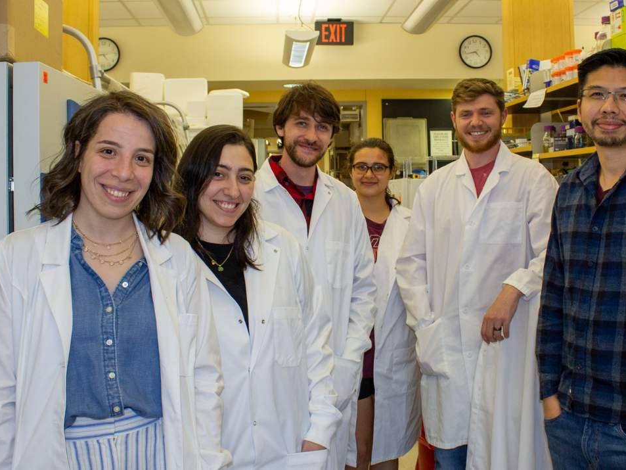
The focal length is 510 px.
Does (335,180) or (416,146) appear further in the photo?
(416,146)

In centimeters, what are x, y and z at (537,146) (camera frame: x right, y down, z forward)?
(136, -54, 302)

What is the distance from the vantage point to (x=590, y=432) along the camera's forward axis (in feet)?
4.13

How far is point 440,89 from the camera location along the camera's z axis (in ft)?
22.6

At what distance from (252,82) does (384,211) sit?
4492 mm

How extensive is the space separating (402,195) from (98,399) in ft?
9.32

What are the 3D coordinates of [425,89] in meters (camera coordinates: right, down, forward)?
(1.53, -1.97, 6.84)

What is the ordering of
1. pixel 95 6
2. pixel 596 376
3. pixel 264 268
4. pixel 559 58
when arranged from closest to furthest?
1. pixel 596 376
2. pixel 264 268
3. pixel 559 58
4. pixel 95 6

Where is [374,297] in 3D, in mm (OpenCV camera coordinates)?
(245, 246, 2010)

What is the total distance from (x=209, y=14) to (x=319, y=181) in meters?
4.74

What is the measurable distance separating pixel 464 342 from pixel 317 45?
5.14m

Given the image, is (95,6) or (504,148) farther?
(95,6)

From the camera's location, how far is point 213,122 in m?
3.70

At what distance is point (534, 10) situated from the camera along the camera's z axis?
13.3 ft

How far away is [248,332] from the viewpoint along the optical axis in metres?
1.38

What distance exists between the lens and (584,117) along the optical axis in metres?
1.38

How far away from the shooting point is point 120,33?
6.41 m

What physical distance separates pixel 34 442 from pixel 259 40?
19.5ft

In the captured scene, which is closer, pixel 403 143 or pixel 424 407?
pixel 424 407

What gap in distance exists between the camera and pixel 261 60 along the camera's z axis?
6.31 meters

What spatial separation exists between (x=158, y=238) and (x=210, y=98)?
2623mm

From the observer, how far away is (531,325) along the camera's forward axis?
1.74 metres

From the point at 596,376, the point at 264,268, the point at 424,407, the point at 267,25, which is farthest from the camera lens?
the point at 267,25
